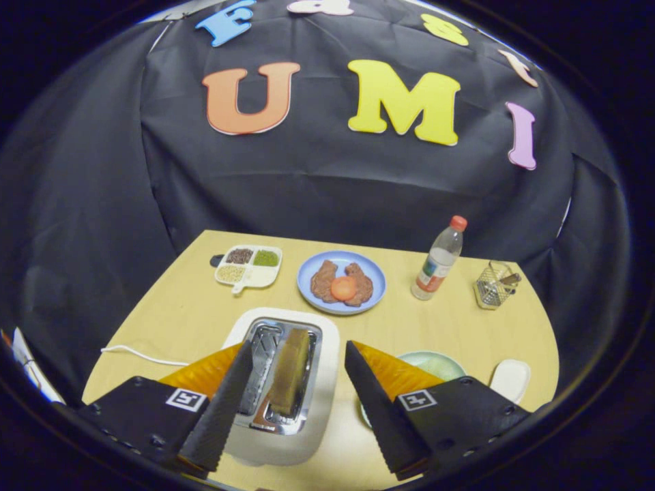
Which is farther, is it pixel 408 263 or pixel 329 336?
pixel 408 263

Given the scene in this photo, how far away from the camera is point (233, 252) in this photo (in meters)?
0.540

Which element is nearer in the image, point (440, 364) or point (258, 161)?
point (440, 364)

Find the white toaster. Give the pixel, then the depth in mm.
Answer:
[324,402], 146 mm

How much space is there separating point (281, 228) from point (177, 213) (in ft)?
1.387

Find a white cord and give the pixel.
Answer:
(140, 354)

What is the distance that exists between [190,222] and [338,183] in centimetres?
57.1

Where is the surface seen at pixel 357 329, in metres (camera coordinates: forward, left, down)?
(0.402, -0.062, 0.187)

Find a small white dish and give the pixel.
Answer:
[512,379]

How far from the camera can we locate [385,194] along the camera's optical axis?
0.667m

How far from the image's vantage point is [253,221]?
727 millimetres

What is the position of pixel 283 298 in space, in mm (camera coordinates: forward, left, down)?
(457, 94, 131)

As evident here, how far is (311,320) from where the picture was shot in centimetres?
23.2

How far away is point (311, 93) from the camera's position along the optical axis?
1.605 ft

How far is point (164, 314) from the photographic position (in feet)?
1.144

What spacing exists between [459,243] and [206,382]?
0.454 meters

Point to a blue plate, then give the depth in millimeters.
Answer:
(368, 269), 546 millimeters

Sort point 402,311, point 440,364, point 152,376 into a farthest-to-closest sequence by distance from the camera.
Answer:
point 402,311 → point 440,364 → point 152,376

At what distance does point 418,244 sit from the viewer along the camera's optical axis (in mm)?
763

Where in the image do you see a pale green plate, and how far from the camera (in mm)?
[441, 361], 304 mm

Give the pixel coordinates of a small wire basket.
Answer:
(495, 283)

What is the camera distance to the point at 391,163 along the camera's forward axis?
2.010ft

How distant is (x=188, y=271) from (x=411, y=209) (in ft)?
2.320
